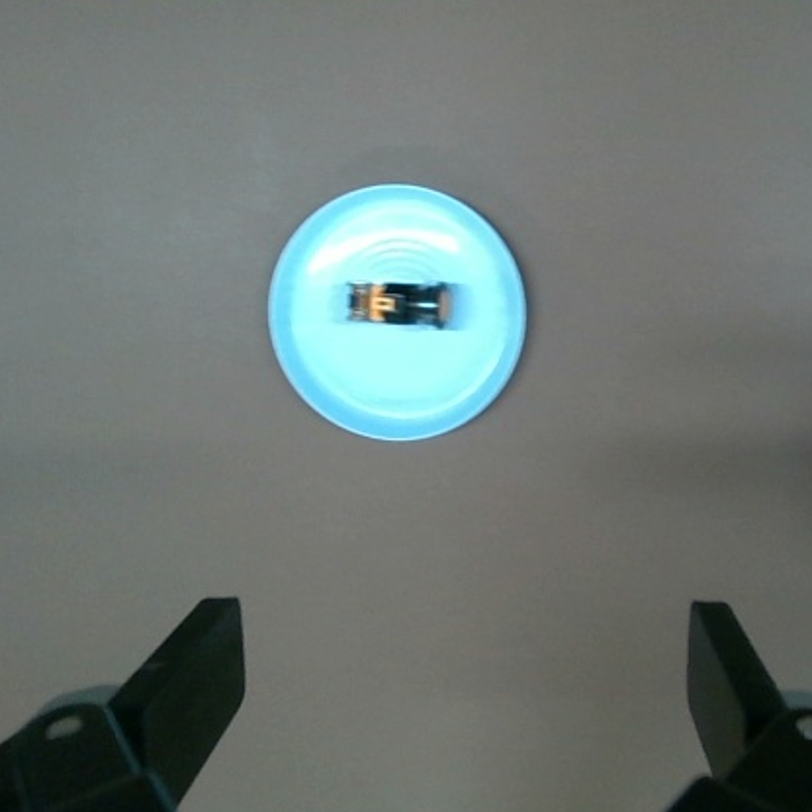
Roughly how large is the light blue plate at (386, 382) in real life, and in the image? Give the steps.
True size ≈ 18.9 cm
Opposite edges: (269, 312), (525, 312)
Size in pixels = 525 − 269 = 256 px
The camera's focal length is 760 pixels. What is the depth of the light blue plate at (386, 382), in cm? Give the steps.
Distance from the camera = focal length × true size ÷ size in pixels = 760 × 18.9 ÷ 256 = 56.1 cm
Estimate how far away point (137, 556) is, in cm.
59.7
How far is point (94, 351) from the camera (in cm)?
58.3
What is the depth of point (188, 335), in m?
0.578
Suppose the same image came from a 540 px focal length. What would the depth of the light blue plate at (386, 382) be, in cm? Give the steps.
Distance from the camera = focal length × true size ÷ size in pixels = 540 × 18.9 ÷ 256 = 39.9 cm
